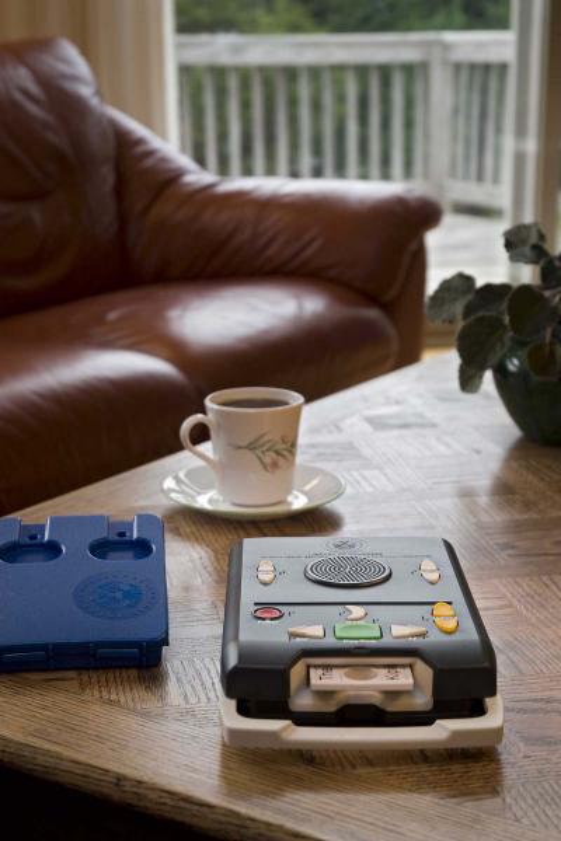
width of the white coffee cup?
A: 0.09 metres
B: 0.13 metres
A
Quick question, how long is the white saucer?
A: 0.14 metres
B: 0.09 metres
A
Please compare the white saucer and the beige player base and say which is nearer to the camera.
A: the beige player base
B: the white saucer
A
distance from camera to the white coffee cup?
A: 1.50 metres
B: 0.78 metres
A
